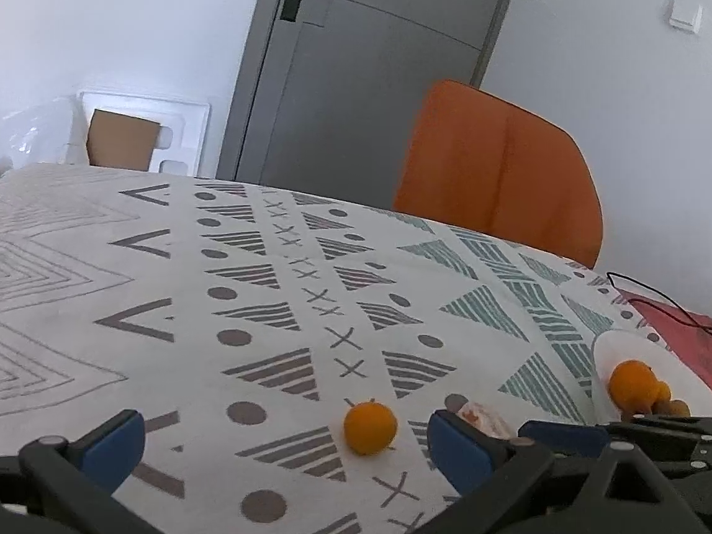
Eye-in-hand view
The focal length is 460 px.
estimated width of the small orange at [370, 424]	2.5 cm
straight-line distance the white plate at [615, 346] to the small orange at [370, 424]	25.1 cm
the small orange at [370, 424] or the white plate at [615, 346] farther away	the white plate
